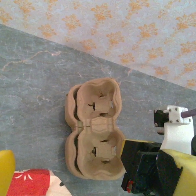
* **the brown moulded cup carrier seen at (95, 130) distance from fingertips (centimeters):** 26.7
